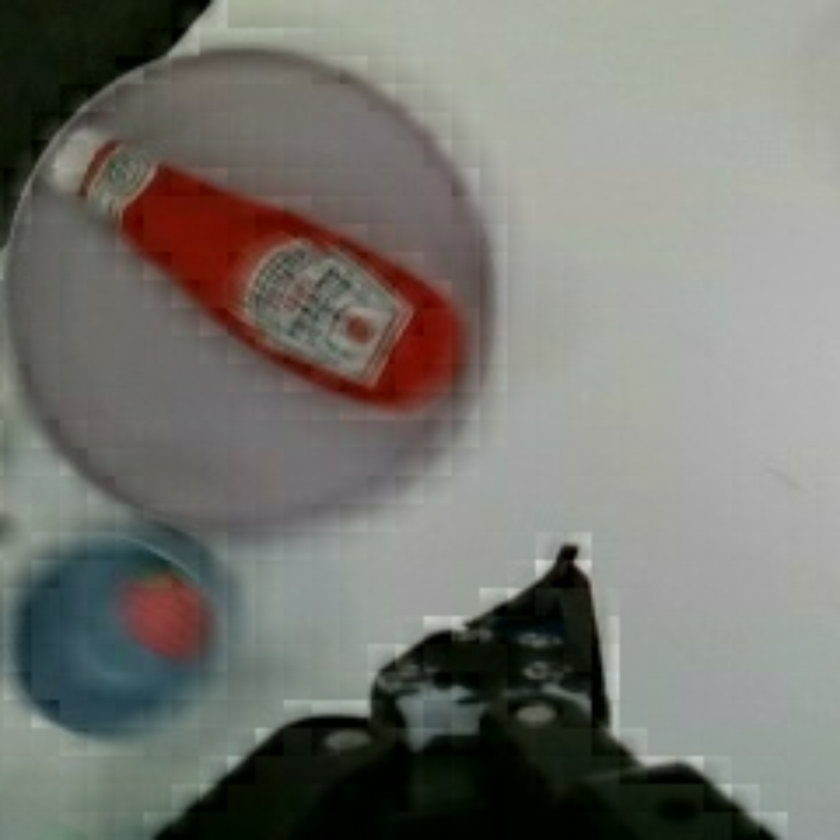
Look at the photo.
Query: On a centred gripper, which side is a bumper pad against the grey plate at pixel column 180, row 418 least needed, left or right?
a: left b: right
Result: b
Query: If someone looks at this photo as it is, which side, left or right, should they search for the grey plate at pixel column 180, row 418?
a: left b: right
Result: a
